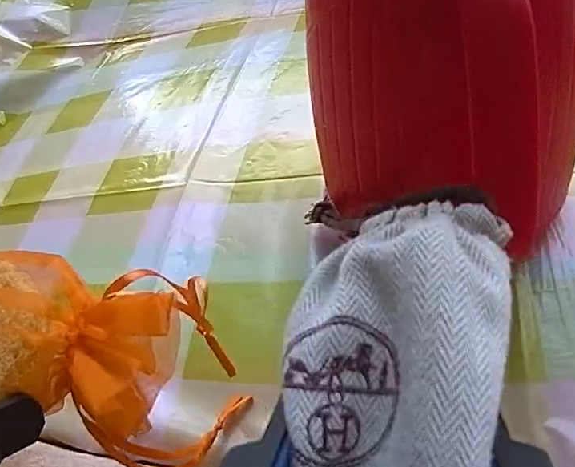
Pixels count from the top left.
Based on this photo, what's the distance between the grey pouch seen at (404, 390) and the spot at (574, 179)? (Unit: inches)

8.8

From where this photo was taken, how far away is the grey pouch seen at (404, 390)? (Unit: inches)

3.6

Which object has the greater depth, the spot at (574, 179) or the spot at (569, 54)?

spot at (574, 179)

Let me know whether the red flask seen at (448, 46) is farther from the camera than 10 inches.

no

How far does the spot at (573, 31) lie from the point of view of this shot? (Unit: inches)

5.7

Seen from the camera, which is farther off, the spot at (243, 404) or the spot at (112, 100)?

spot at (112, 100)

